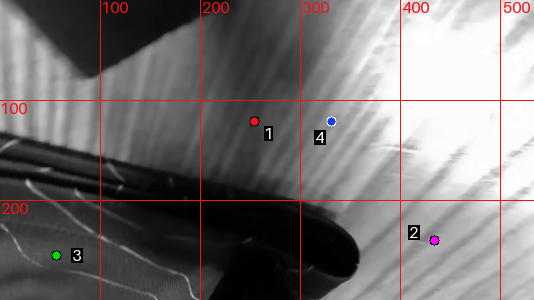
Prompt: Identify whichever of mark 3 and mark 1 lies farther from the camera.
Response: mark 3

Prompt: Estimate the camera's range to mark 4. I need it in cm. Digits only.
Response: 6.8

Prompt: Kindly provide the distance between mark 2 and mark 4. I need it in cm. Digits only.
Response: 5.1

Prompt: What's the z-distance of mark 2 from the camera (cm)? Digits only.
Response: 9.0

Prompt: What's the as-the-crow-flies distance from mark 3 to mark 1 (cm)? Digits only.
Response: 7.6

